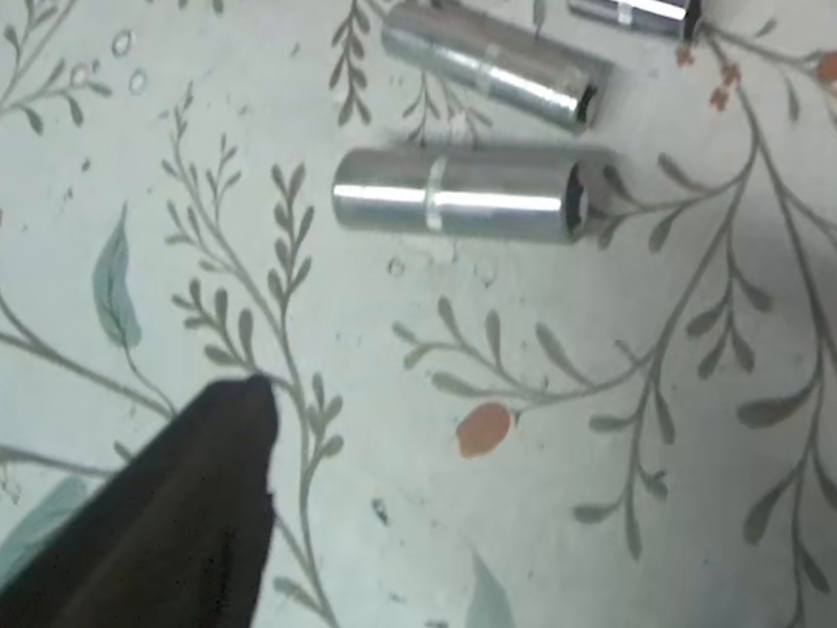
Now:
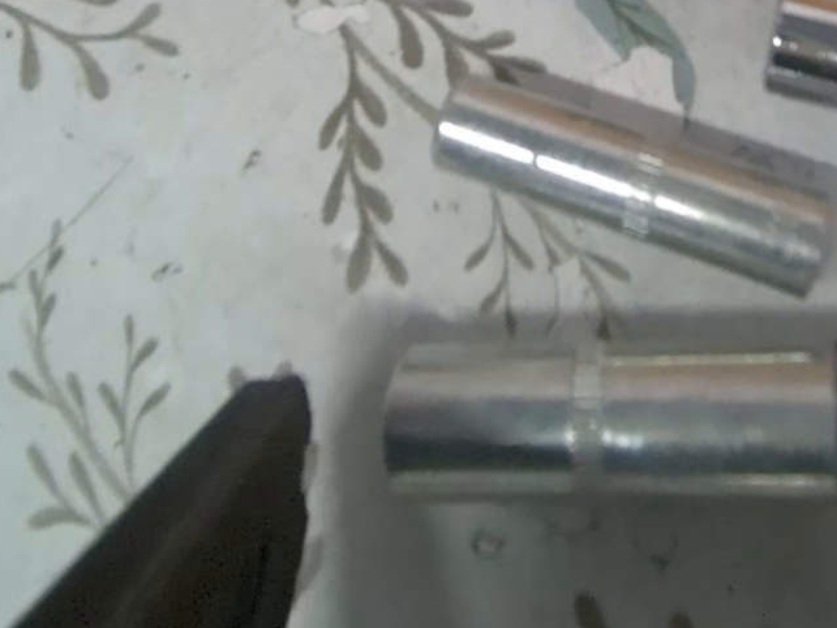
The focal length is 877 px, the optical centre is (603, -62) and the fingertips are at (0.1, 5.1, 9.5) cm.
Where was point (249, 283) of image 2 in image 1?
[287, 119]
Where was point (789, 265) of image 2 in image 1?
[561, 110]
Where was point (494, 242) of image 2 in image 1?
[420, 102]
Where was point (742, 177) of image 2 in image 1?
[544, 60]
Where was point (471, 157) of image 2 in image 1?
[398, 45]
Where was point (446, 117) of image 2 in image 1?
[388, 22]
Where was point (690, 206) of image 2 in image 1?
[510, 75]
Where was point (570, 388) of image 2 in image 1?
[429, 169]
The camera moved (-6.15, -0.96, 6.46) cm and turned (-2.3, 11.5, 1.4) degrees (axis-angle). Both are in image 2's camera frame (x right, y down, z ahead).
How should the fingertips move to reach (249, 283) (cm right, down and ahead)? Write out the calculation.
Match in image 1: (287, 119)
Lens distortion: small
Without the rotation = (287, 119) rotated by (2.3, -11.5, -1.4) degrees = (78, 109)
Disparity in y = 109 − 283 = -174 px
Pixels from centre = 109 − (-62) = 171 px
Depth = (focal length × move down − pixels from centre × move ahead) ÷ disparity = (877 × (-0.96) − 171 × 6.46) ÷ (-174) = (-841.92 − 1104.66) ÷ (-174) = -1946.58 ÷ (-174) = 11.2 cm
Right of the camera ≈ -4.5 cm
Down from the camera ≈ 4.1 cm
Offset = (right, down, depth) − fingertips = (-4.5, 4.1, 11.2) − (0.1, 5.1, 9.5) = (-4.6, -1.0, 1.7) cm
Is that point where the fingertips would close? no
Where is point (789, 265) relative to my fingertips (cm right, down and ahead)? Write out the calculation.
Match in image 1: (561, 110)
Lens distortion: small
Without the rotation = (561, 110) rotated by (2.3, -11.5, -1.4) degrees = (385, 81)
Disparity in x = 385 − 789 = -404 px
Pixels from centre = 385 − 603 = -218 px
Depth = (focal length × move right − pixels from centre × move ahead) ÷ disparity = (877 × (-6.15) − (-218) × 6.46) ÷ (-404) = (-5393.55 − (-1408.28)) ÷ (-404) = -3985.27 ÷ (-404) = 9.9 cm
Right of the camera ≈ 2.1 cm
Down from the camera ≈ 3.4 cm
Offset = (right, down, depth) − fingertips = (2.1, 3.4, 9.9) − (0.1, 5.1, 9.5) = (2.0, -1.7, 0.4) cm
Is that point where the fingertips would close? maybe
